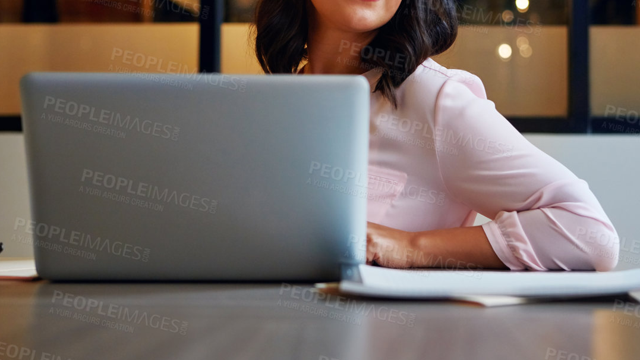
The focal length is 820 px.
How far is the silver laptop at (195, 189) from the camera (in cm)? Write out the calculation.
Endpoints: (26, 167), (368, 167)
Actual size ≈ 36.2 cm
Apparent size = 368 - 26 = 342 px
Distance = focal length · actual size / apparent size = 820 · 36.2 / 342 = 86.8 cm
